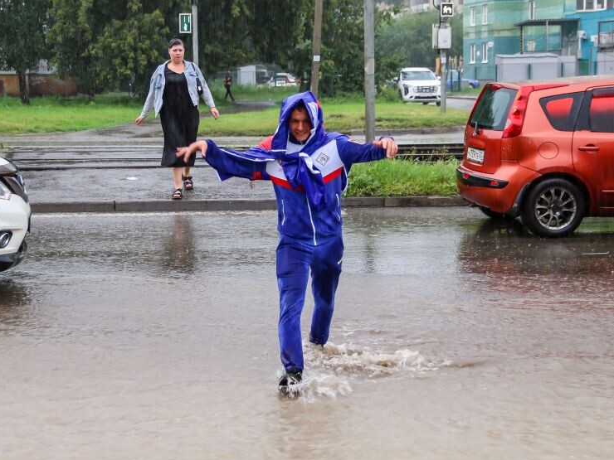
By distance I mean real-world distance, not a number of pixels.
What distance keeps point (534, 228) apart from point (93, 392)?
633 cm

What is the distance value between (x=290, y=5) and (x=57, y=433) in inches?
1552

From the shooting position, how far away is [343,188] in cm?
568

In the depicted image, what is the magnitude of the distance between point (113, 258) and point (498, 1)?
68530mm

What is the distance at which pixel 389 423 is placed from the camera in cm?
496

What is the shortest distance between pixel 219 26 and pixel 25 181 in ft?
93.4

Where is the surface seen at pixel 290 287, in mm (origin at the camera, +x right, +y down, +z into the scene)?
(-87, 309, 5517)

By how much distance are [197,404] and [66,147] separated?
16372 mm

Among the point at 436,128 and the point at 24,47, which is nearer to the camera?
the point at 436,128

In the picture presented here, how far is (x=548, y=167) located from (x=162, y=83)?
5.00 m

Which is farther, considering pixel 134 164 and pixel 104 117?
pixel 104 117

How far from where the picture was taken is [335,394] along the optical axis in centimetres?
541

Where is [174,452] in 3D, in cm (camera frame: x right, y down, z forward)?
(-59, 99, 455)

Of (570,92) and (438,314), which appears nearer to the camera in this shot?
(438,314)

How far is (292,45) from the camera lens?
4483 centimetres

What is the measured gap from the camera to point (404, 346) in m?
6.36

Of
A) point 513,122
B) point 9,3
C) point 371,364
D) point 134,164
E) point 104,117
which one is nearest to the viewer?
point 371,364

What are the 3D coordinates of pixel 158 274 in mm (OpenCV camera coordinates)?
(-1255, 378, 8590)

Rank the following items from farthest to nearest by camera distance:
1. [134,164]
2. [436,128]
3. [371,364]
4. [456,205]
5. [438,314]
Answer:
[436,128]
[134,164]
[456,205]
[438,314]
[371,364]

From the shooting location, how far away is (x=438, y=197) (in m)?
13.2

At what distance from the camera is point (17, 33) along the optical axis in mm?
42892

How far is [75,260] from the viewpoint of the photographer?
9.23 meters

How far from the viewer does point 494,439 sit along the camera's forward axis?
474cm
